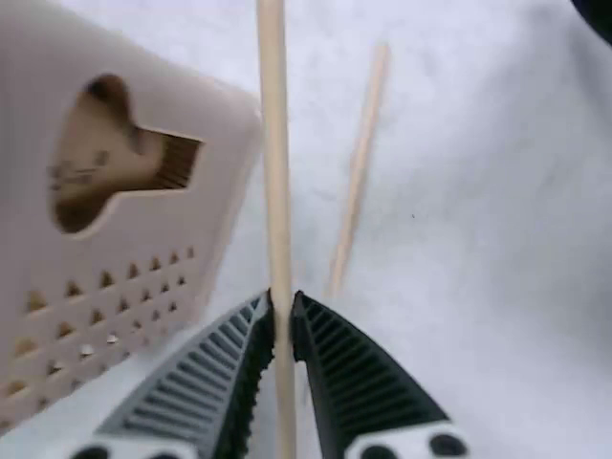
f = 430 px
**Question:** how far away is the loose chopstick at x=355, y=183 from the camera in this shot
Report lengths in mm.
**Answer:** 214 mm

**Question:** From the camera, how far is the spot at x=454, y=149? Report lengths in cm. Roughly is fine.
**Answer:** 20 cm

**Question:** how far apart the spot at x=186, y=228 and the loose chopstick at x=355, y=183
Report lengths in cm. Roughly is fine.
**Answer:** 8 cm

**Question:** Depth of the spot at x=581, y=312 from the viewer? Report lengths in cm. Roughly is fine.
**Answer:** 20 cm

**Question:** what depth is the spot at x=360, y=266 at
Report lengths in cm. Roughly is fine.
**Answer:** 22 cm

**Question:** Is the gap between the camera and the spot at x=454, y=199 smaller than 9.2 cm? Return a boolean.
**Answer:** False

